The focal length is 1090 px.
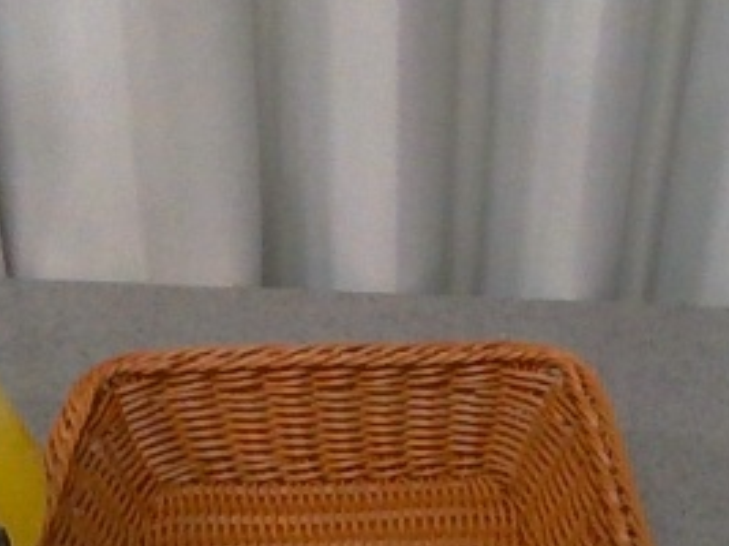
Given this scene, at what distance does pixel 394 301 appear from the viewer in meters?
0.708

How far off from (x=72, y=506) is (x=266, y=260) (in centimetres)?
31.1

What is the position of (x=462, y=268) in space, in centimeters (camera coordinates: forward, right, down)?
(73.6, 6.6, -0.2)

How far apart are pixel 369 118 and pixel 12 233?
251 mm

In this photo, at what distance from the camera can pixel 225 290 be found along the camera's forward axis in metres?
0.718

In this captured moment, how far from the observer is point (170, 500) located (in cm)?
50.5

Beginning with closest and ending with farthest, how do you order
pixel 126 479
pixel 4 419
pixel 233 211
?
pixel 4 419 → pixel 126 479 → pixel 233 211

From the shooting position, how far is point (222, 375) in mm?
511

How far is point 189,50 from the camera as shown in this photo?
629 millimetres

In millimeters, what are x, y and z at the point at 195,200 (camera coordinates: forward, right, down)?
(681, -106, -45)

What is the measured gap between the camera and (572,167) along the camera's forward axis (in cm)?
67.4

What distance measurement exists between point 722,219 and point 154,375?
1.262 ft

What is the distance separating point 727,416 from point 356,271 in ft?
0.821

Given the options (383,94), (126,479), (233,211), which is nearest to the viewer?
(126,479)

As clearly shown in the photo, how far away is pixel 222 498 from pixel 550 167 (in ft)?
0.998

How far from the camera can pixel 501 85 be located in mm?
676

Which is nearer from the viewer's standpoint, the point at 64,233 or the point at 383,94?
the point at 383,94

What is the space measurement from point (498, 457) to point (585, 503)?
80 millimetres

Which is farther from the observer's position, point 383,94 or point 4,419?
point 383,94

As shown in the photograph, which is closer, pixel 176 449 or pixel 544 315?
pixel 176 449

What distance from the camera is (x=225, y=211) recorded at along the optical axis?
69.0 centimetres

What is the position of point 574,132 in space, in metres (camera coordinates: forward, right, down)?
(0.663, 0.127, -0.085)

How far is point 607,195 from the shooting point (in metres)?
0.686
